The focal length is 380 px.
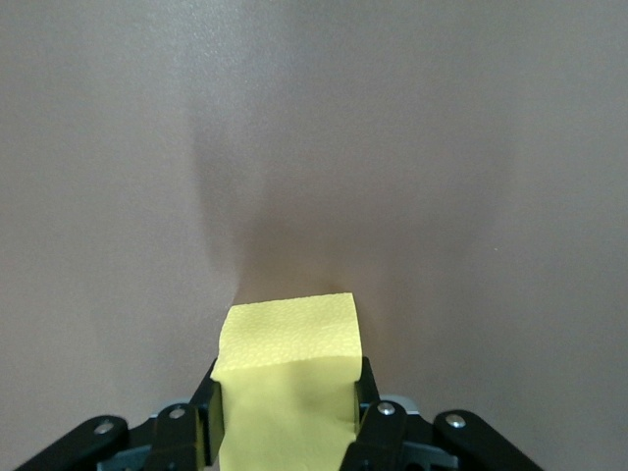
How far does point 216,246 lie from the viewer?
7.16 inches

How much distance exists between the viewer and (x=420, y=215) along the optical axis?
181mm

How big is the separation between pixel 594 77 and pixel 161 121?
0.634ft

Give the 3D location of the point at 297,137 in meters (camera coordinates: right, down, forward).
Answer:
(-0.008, -0.045, 0.170)

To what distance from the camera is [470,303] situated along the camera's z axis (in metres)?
0.19

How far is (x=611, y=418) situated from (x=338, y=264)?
0.595ft

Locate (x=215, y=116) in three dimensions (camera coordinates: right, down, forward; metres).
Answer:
(-0.045, -0.053, 0.167)

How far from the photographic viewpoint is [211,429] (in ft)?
0.40

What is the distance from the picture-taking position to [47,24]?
0.516ft

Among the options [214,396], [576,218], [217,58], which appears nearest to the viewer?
[214,396]

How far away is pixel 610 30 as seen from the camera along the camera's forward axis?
16.3 centimetres

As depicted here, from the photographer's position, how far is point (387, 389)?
20.3 centimetres

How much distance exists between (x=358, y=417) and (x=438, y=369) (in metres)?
0.09

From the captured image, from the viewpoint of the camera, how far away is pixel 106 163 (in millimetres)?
171

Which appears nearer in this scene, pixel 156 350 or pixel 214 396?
pixel 214 396

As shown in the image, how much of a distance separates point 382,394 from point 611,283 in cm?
13.1

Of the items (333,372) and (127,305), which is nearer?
(333,372)

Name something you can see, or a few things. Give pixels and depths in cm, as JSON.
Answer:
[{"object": "yellow block", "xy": [289, 378], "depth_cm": 13.1}]
